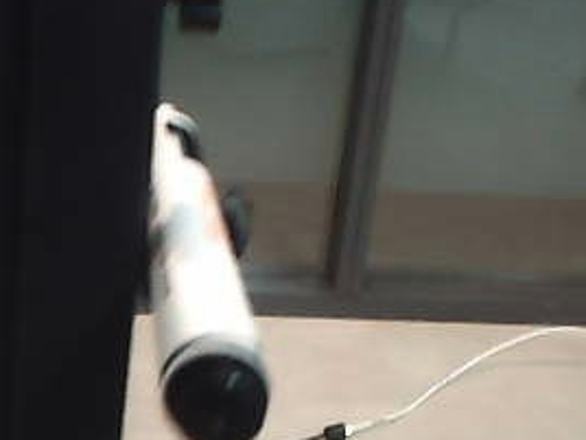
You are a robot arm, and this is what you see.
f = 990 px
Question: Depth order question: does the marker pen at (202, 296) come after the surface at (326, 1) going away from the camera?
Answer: no

